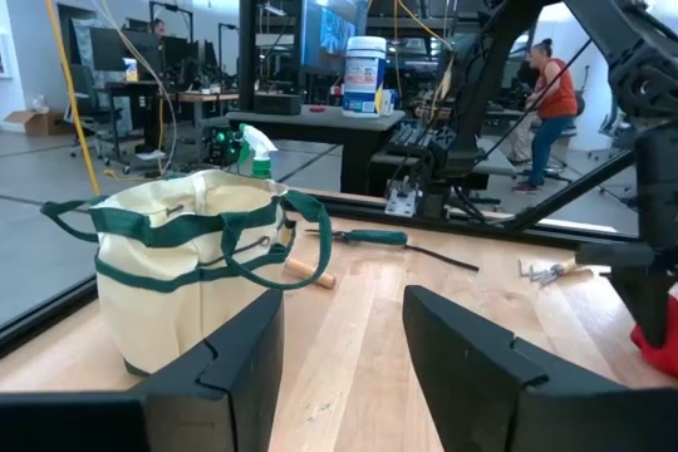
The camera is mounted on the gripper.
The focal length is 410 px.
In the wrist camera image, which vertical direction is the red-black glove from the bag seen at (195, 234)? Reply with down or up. down
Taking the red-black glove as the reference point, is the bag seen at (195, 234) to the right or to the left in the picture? left
